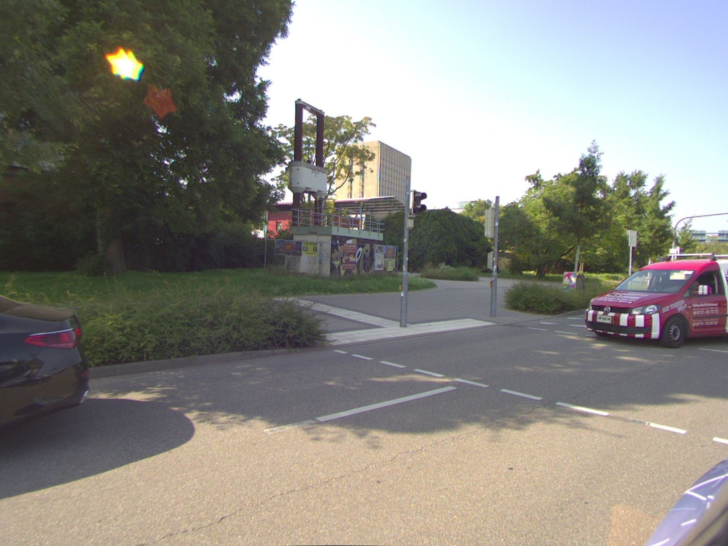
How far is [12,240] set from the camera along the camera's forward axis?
19487mm

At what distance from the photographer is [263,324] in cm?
765

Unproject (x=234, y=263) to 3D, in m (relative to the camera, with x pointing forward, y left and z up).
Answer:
(27.94, 8.19, 0.60)

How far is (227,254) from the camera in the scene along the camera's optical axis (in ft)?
92.1

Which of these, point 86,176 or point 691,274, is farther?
point 86,176

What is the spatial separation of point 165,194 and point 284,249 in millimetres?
8306

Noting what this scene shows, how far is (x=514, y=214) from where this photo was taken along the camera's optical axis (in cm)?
3710

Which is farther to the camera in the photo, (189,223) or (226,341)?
(189,223)

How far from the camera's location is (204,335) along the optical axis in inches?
271

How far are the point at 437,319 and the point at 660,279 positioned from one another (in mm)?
5309

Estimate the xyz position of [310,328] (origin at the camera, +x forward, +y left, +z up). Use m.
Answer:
(8.09, 0.98, -0.96)

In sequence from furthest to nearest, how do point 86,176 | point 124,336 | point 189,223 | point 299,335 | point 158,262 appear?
point 158,262 → point 189,223 → point 86,176 → point 299,335 → point 124,336

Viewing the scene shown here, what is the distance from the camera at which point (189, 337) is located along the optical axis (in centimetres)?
675

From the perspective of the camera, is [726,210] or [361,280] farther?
[726,210]

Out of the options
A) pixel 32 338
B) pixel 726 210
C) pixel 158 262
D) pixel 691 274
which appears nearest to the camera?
pixel 32 338

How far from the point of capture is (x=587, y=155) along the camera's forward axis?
17747mm

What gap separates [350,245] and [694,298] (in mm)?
13862

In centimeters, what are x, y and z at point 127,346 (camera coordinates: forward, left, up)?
(597, 321, -96)

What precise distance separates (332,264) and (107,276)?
968 cm

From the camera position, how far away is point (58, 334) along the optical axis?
3553 mm

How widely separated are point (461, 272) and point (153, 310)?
88.3 ft

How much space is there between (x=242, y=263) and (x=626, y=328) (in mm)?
22822

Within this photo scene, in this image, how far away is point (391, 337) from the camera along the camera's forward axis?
9.34 metres
